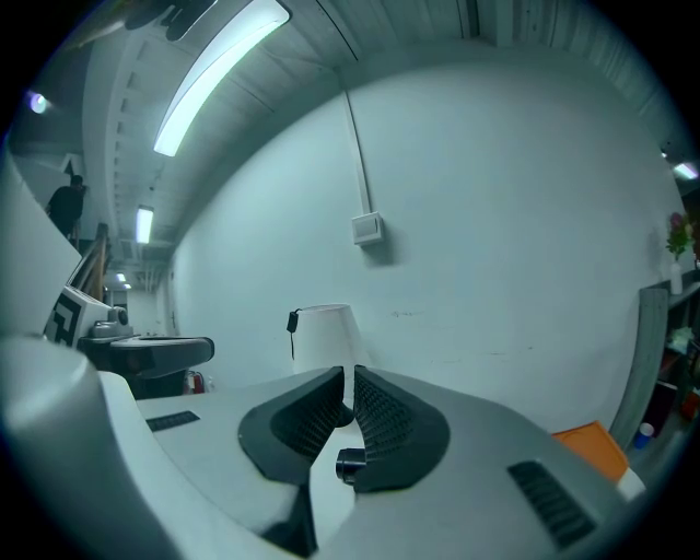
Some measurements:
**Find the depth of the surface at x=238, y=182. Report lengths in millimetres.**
Approximately 954mm.

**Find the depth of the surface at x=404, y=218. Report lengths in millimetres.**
Approximately 474mm.

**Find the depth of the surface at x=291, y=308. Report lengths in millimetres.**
Approximately 674mm.

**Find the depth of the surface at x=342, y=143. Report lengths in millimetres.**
Approximately 574mm.

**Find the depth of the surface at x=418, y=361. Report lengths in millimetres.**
Approximately 453mm.

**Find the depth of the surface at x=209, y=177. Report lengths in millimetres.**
Approximately 1296mm.

